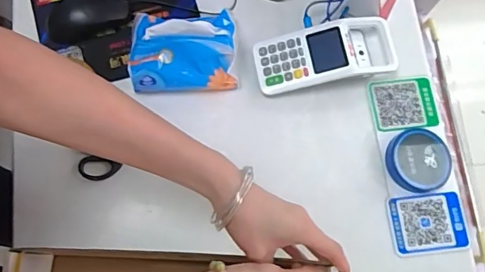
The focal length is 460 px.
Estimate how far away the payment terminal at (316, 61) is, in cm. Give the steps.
Opposite edges: (254, 67), (392, 40)
Real size ≈ 18.1 cm
Apparent size = √((392 − 254)² + (67 − 40)²) = 141 px
Distance from the camera = focal length × real size / apparent size = 460 × 18.1 / 141 = 59.0 cm
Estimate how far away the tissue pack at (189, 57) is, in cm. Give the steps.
Opposite edges: (129, 54), (235, 53)
Real size ≈ 13.2 cm
Apparent size = √((235 − 129)² + (54 − 53)²) = 106 px
Distance from the camera = focal length × real size / apparent size = 460 × 13.2 / 106 = 57.3 cm
